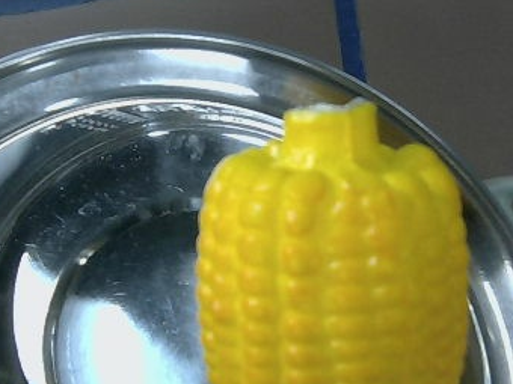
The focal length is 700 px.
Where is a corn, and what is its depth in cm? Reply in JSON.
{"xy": [331, 265], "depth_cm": 11.2}
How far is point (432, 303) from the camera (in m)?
0.119
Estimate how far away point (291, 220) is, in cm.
11.2
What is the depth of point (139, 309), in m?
0.307
